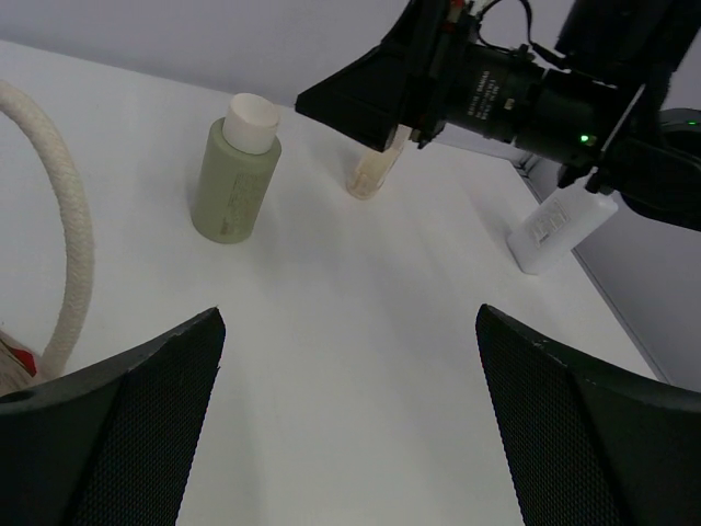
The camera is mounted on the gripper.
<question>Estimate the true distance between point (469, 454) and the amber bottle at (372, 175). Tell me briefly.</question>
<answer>About 373 mm, straight-line.</answer>
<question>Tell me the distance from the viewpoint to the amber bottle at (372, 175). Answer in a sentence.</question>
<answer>I'd say 604 mm.</answer>
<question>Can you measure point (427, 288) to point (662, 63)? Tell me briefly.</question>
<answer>Around 367 mm.</answer>
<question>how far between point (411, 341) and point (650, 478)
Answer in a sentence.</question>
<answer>It comes to 446 mm.</answer>
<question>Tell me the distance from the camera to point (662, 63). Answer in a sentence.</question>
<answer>I'd estimate 249 mm.</answer>
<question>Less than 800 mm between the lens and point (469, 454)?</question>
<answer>yes</answer>
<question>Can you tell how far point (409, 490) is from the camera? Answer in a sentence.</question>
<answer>It's about 393 mm away.</answer>
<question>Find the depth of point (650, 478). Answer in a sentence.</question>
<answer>I'd estimate 63 mm.</answer>
